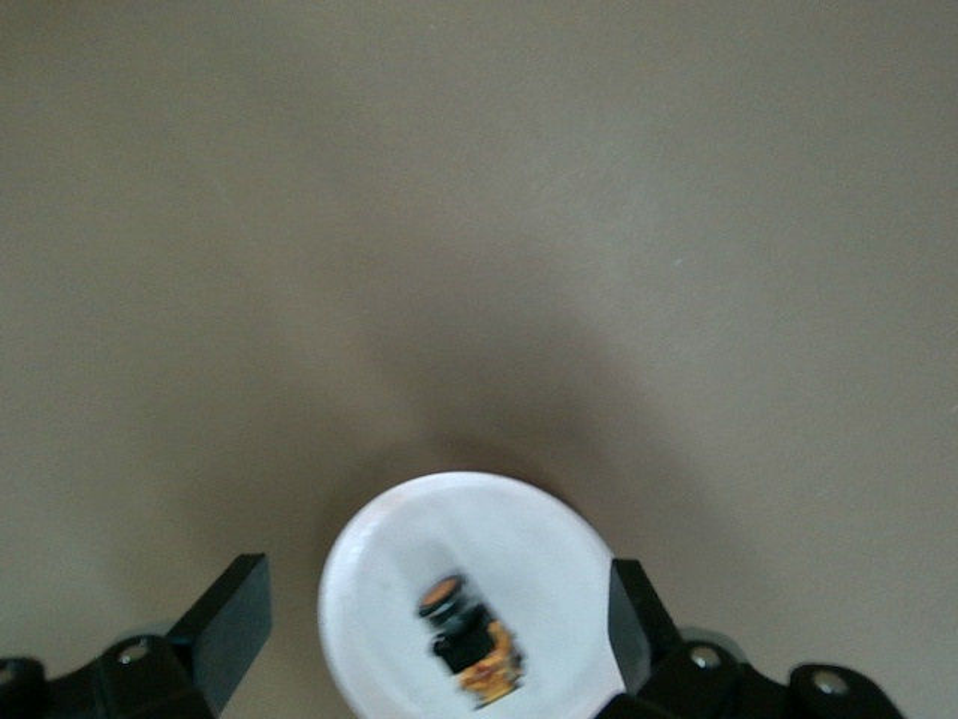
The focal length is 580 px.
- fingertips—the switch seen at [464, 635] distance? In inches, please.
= 7.4
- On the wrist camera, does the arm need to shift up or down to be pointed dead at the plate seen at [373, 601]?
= down
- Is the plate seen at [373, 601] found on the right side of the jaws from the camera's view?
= no
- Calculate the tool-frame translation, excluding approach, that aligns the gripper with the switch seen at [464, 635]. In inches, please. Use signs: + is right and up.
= 0.1, -4.4
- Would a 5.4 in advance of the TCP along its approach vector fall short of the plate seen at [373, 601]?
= yes
